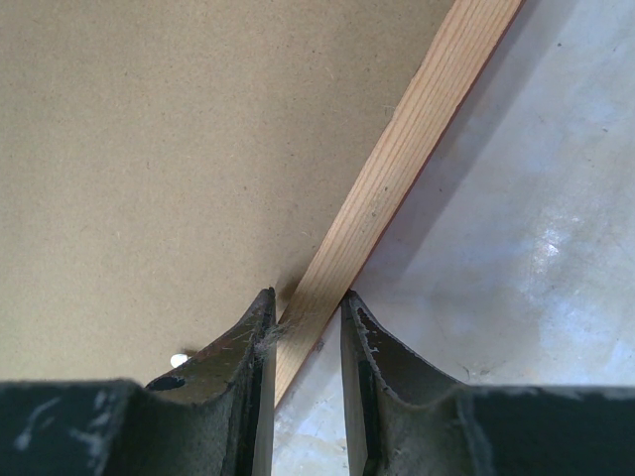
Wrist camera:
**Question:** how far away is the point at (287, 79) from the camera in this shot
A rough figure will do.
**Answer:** approximately 5 in

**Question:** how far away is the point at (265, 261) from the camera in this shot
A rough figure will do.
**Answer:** approximately 6 in

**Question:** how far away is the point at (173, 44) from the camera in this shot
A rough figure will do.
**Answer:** approximately 6 in

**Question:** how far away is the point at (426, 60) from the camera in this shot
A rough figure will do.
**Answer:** approximately 5 in

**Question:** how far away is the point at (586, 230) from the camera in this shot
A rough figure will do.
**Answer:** approximately 5 in

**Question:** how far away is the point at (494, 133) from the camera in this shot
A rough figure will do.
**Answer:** approximately 5 in

